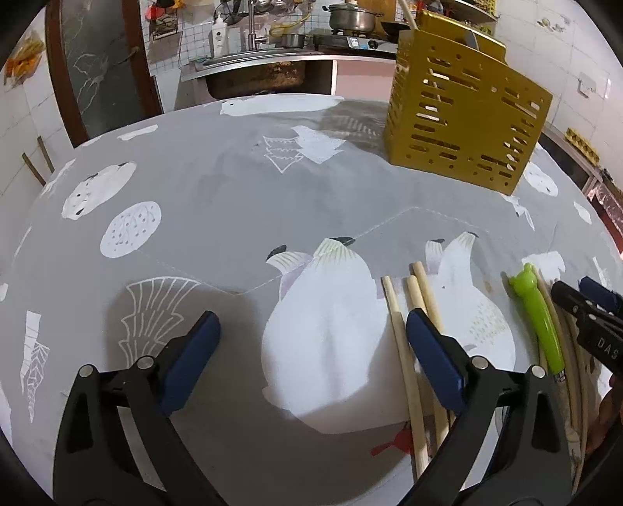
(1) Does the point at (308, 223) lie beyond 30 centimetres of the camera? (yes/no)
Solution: no
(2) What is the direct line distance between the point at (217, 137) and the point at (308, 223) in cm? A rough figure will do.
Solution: 16 centimetres
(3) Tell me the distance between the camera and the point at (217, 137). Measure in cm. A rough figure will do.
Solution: 23 centimetres
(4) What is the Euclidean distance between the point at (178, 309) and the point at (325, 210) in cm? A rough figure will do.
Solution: 11 centimetres
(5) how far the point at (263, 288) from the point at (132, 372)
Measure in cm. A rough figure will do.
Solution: 8 centimetres
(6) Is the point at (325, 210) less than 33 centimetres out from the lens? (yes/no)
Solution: yes
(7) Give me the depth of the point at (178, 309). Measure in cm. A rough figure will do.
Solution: 12 centimetres
